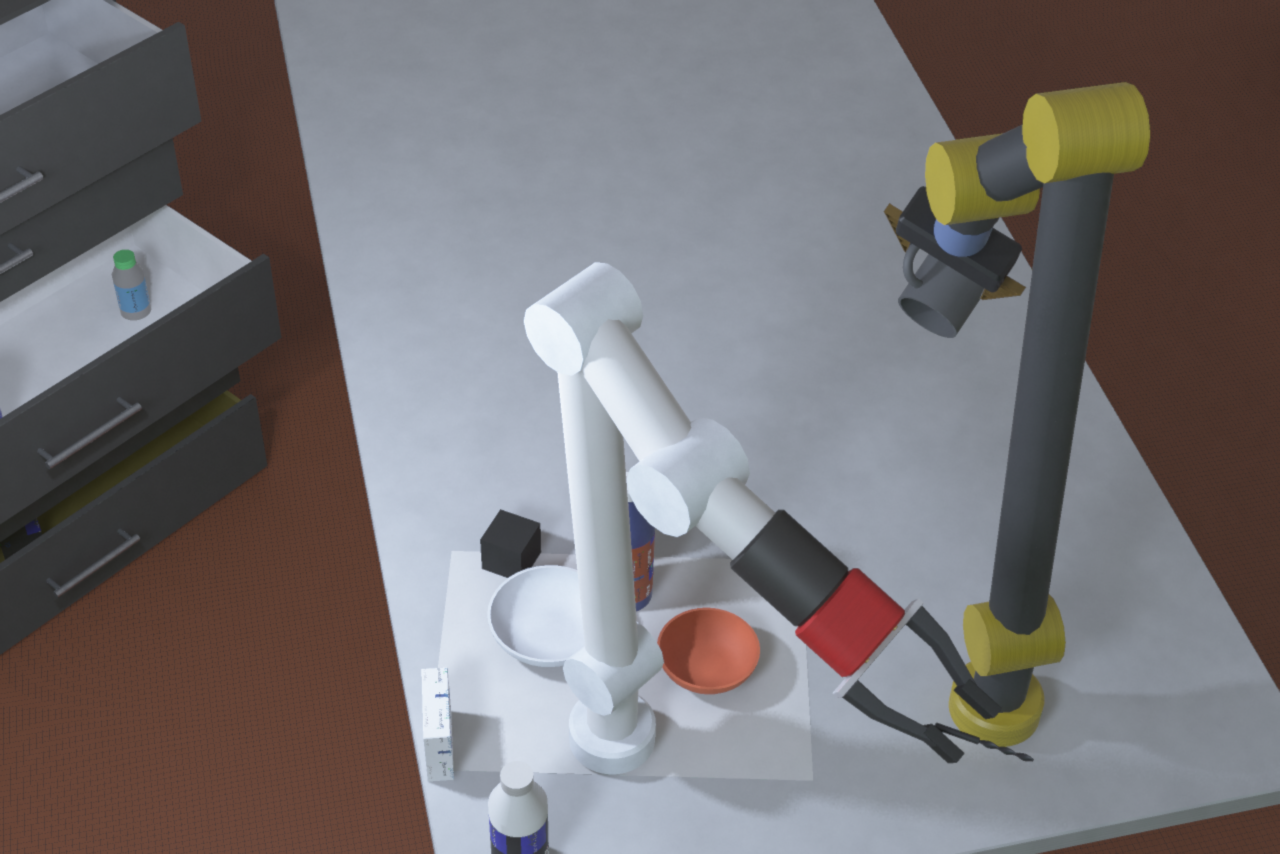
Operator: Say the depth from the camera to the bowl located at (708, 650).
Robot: 6.6 ft
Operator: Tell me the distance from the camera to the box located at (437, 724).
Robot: 6.1 ft
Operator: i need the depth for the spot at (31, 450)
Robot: 8.1 ft
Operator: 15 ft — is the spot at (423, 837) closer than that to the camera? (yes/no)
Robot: Yes
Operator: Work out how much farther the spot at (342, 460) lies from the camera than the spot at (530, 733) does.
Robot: 3.7 ft
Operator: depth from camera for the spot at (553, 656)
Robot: 6.6 ft
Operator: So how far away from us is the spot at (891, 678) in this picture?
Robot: 6.5 ft
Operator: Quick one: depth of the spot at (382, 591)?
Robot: 9.4 ft
